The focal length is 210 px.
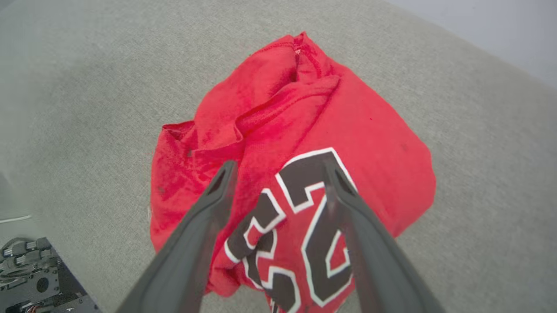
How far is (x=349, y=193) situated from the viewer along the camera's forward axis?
0.279 feet

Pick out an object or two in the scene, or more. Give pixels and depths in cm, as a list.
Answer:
- garment (304, 108): 14.8 cm

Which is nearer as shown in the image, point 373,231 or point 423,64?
point 373,231

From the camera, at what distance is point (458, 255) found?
0.539ft

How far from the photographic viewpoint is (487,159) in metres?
0.192

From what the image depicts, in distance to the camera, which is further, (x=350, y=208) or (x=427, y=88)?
(x=427, y=88)

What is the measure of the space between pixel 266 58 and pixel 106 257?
0.231m

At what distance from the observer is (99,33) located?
264 millimetres

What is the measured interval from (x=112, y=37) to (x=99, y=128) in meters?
0.129

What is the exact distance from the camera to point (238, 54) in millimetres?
241

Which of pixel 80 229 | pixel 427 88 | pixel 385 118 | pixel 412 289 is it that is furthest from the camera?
pixel 427 88

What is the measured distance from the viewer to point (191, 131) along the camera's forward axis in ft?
0.577

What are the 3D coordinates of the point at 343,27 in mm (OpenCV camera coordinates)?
(82, -157, 260)

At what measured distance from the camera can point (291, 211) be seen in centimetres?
10.9

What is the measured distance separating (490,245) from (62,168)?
411 millimetres

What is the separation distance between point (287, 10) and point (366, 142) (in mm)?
222

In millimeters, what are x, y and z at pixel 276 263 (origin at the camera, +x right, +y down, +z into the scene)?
(0, 57, 110)

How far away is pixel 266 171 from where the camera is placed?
13.1 centimetres
